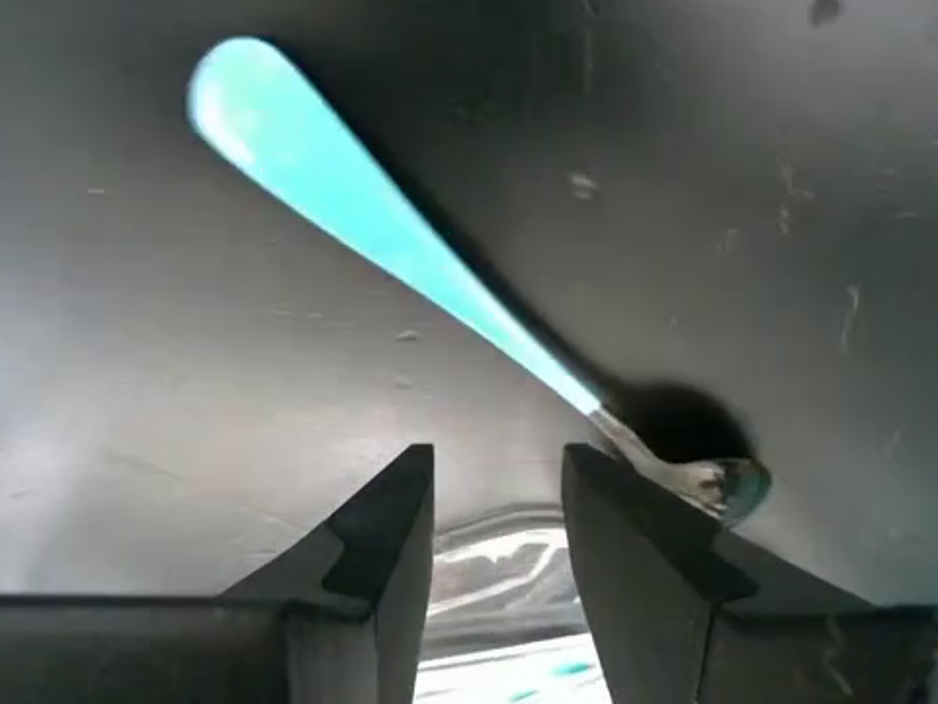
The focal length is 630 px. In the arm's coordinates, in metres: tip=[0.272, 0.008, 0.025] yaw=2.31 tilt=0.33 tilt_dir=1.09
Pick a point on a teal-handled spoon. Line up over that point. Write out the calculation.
Teal-handled spoon: at (391, 221)
Going straight down, the gripper lands at: (468, 361)
Gap right in the picture ≈ -0.014 m
Gap up in the picture ≈ 0.032 m
Picture right, in the arm's axes = (cos(yaw), sin(yaw)) = (cos(2.31), sin(2.31)) = (-0.674, 0.739)
Picture up, in the arm's axes = (-sin(yaw), cos(yaw)) = (-0.739, -0.674)
Move = gap right × picture right + gap up × picture up = -0.014 × (-0.674, 0.739) + 0.032 × (-0.739, -0.674) = (-0.014, -0.032) m
New position = tip + move = (0.272, 0.008) + (-0.014, -0.032) = (0.258, -0.024) m
Length of the move = √((-0.014)² + (-0.032)²) = 0.035 m
Lined up before the move (within 0.02 m)? 0.035 ≥ 0.02, so no
